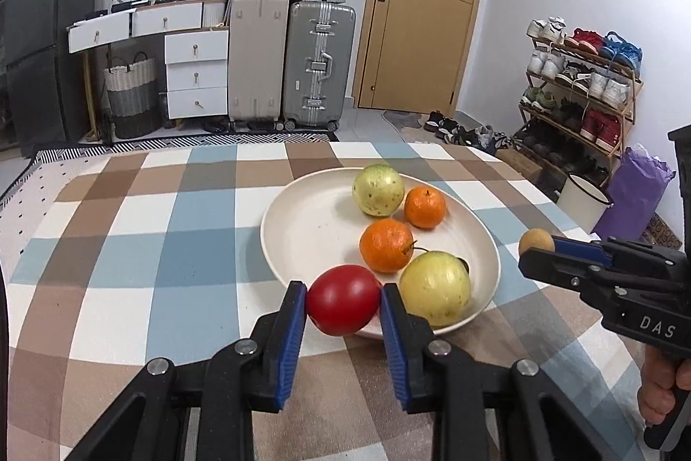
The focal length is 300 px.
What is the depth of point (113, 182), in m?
0.276
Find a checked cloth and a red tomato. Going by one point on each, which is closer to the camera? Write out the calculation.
Checked cloth: pixel (159, 249), depth ≈ 21.3 cm
Red tomato: pixel (343, 300), depth ≈ 10.7 cm
Compare the depths: 10.7 < 21.3
Closer: red tomato
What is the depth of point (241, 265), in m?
0.217
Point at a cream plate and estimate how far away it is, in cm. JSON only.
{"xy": [303, 220], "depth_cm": 26.2}
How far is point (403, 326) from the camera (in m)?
0.085
